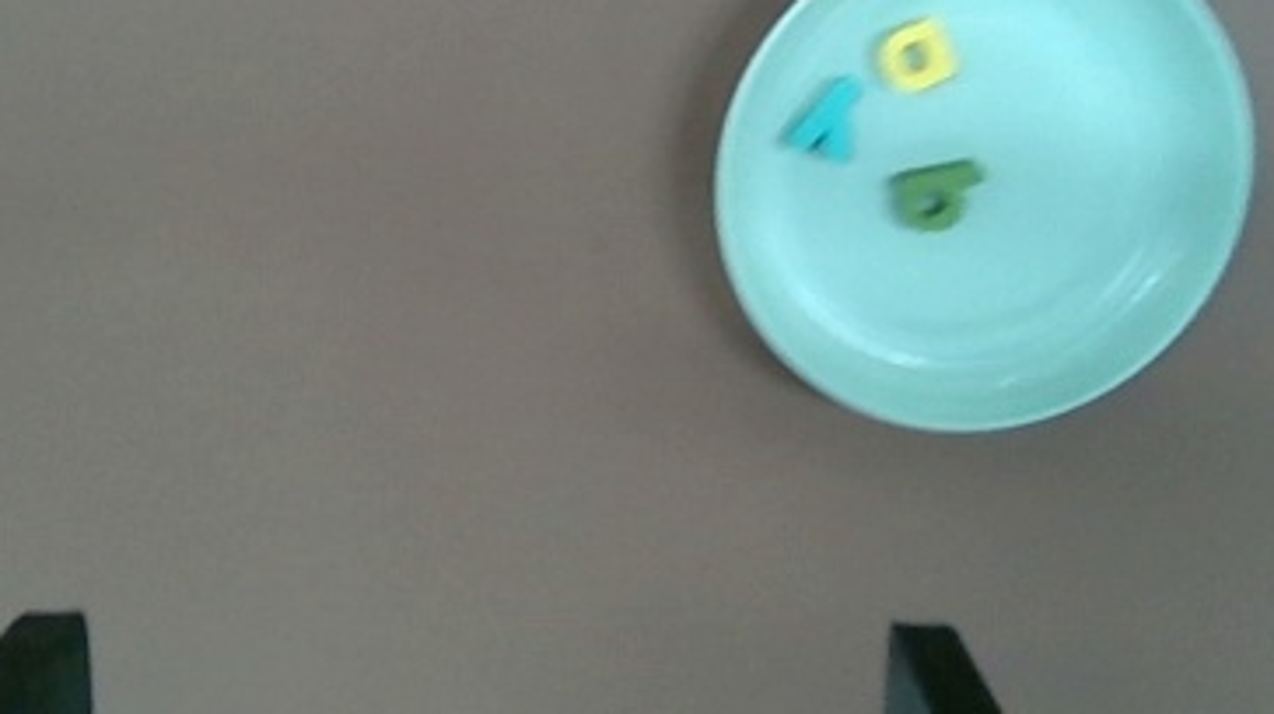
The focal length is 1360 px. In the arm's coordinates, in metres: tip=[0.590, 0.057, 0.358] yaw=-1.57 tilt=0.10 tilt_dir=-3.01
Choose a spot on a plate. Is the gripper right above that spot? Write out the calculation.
Plate: at (1104, 187)
Where the gripper would land: (539, 115)
Offset right in the picture ≈ 0.219 m
Offset up in the picture ≈ -0.029 m
Picture right, in the arm's axes = (cos(yaw), sin(yaw)) = (cos(-1.57), sin(-1.57)) = (0.001, -1.000)
Picture up, in the arm's axes = (-sin(yaw), cos(yaw)) = (1.000, 0.001)
Move = offset right × picture right + offset up × picture up = 0.219 × (0.001, -1.000) + (-0.029) × (1.000, 0.001) = (-0.029, -0.219) m
Target = tip + move = (0.590, 0.057) + (-0.029, -0.219) = (0.561, -0.162) m
Distance to move = √((-0.029)² + (-0.219)²) = 0.221 m
Lined up (within 0.02 m)? 0.221 ≥ 0.02, so no
